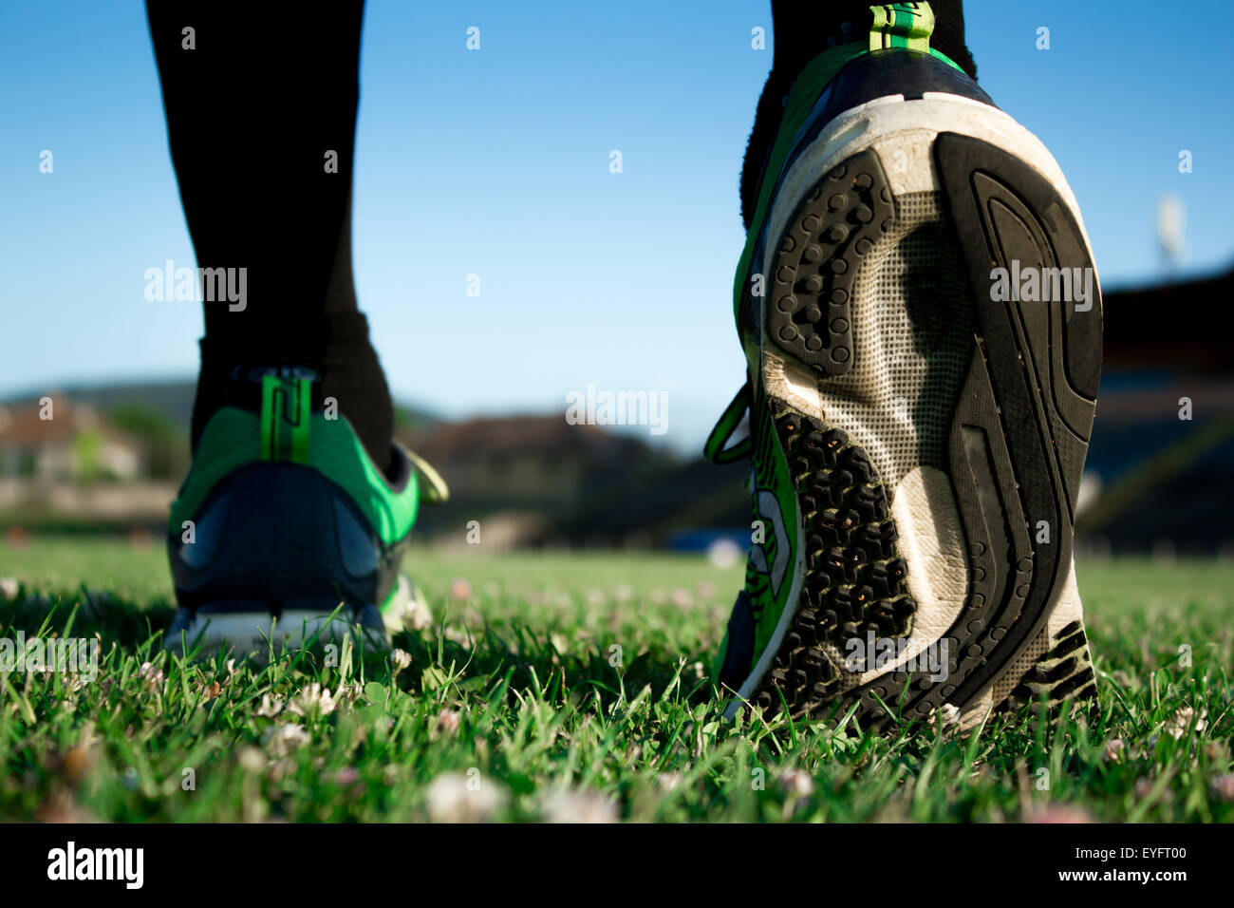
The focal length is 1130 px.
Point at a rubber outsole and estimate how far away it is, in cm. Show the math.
Position in the image: (981, 444)
Opposite edges: (922, 715), (957, 138)
Size in the image = √((957 - 922)² + (715 - 138)²) = 578 px
True size ≈ 18.8 cm
Distance from the camera = focal length × true size / size in the image = 1130 × 18.8 / 578 = 36.8 cm
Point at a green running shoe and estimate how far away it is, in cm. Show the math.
Position in the image: (291, 525)
Opposite edges: (287, 644), (296, 369)
Size in the image = √((296 - 287)² + (644 - 369)²) = 275 px
True size ≈ 11.1 cm
Distance from the camera = focal length × true size / size in the image = 1130 × 11.1 / 275 = 45.6 cm
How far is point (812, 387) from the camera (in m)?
0.37
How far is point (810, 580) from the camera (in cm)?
36.9
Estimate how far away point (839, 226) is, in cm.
35.6
